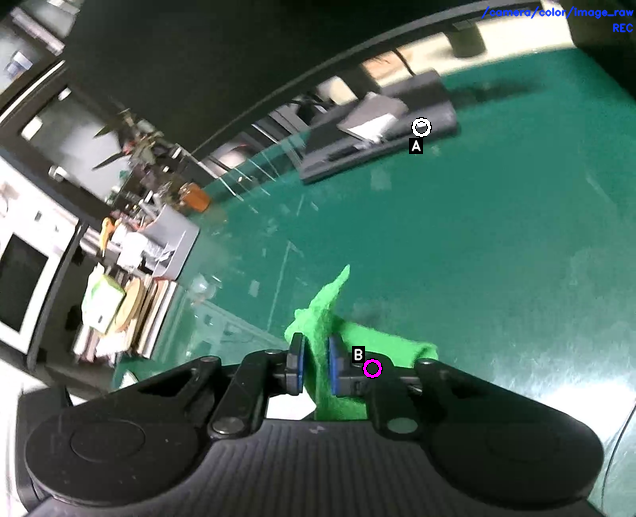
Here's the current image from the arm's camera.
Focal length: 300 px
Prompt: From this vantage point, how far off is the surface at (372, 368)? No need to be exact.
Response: 9 cm from the camera.

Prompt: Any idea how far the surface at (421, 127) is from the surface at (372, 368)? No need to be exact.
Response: approx 31 cm

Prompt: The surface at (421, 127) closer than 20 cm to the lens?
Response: no

